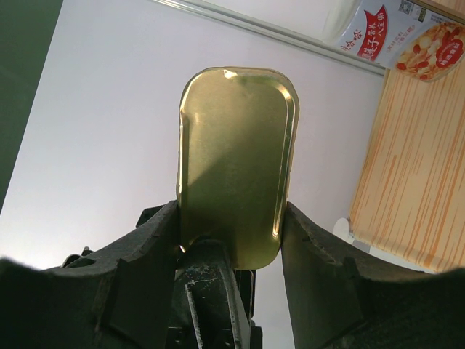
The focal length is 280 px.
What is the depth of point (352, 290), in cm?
6.1
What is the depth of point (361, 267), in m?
0.068
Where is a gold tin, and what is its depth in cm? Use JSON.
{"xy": [237, 125], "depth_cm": 11.5}
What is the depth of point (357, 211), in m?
0.340
